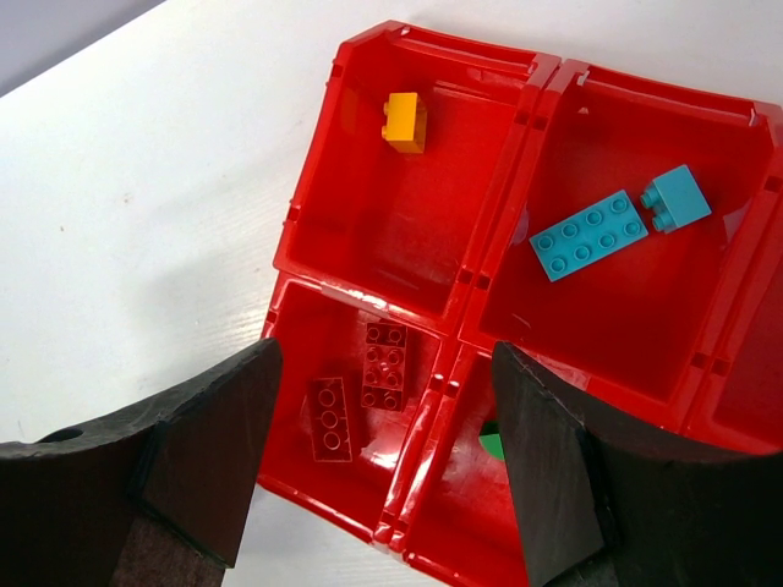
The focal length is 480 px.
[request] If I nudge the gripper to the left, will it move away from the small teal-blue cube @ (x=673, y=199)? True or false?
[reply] true
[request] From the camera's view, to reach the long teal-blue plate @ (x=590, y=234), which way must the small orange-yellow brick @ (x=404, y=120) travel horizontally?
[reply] right
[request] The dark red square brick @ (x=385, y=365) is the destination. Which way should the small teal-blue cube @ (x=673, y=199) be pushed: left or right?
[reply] left
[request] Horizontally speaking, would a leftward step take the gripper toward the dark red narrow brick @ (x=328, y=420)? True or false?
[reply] true
